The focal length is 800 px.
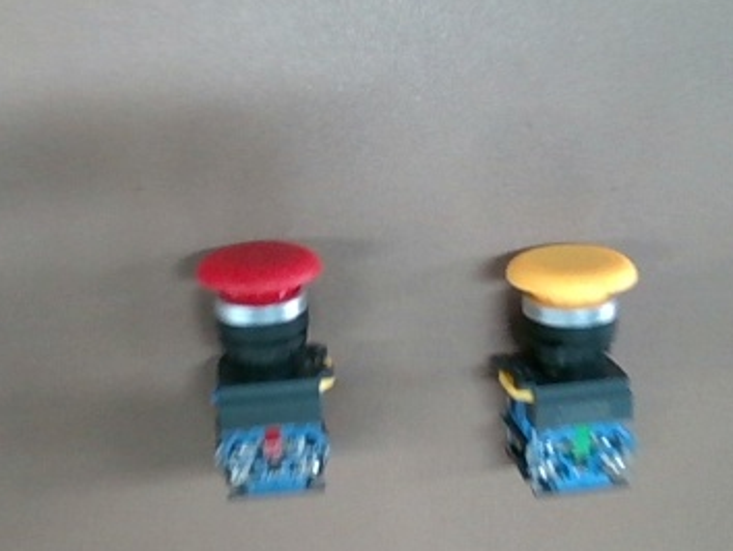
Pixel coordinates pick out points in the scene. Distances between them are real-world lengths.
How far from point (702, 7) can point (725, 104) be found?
3.2 centimetres

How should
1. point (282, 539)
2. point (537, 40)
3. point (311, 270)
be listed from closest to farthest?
point (311, 270)
point (537, 40)
point (282, 539)

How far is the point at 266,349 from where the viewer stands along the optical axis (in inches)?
9.57

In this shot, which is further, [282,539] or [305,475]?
[282,539]

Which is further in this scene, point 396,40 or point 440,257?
point 440,257

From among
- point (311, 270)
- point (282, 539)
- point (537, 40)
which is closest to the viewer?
point (311, 270)

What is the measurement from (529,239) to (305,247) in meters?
0.077

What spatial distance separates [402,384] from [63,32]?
16.1 centimetres

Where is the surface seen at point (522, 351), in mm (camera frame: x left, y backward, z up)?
(-53, -285, -26)

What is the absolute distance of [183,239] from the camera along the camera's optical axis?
0.258 m

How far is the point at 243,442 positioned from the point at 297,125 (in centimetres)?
10.2

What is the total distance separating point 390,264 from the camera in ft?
0.893

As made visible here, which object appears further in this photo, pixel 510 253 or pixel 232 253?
pixel 510 253

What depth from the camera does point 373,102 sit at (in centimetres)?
25.7

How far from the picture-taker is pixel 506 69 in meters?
0.262

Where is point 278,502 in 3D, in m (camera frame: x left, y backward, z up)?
(0.032, -0.288, -0.082)

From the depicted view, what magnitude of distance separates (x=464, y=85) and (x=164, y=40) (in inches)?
3.75

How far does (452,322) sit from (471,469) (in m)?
0.058

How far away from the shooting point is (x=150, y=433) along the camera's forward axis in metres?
0.273

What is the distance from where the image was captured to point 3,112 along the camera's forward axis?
238mm

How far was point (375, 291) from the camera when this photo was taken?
0.899 feet

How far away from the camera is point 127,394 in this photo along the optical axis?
0.880ft

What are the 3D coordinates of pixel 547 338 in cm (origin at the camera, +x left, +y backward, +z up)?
(-5.6, -26.0, -2.0)
